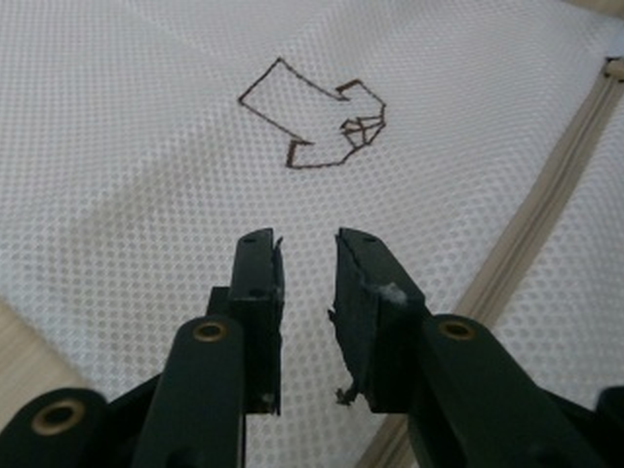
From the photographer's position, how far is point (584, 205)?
18.1 centimetres

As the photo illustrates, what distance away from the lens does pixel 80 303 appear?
14.4 centimetres

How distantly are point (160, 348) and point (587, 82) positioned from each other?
233mm

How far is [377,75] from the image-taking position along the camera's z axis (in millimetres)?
214

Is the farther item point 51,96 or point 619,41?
point 619,41

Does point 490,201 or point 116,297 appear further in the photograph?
point 490,201

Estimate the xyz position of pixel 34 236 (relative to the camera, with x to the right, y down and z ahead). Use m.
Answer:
(-0.107, 0.001, 0.154)

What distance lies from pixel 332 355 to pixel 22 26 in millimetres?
228

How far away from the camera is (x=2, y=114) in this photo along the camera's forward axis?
0.179m

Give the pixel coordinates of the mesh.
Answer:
(55, 147)

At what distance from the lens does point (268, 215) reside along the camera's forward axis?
17.0 centimetres

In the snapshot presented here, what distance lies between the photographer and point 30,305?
0.142 metres

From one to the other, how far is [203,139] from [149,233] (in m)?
0.050

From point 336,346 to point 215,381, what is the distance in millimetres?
94

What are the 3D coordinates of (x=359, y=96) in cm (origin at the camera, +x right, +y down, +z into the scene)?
(2.2, -6.6, 20.6)

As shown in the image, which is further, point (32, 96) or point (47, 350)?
point (32, 96)

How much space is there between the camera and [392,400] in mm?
74

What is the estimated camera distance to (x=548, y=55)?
0.753 feet
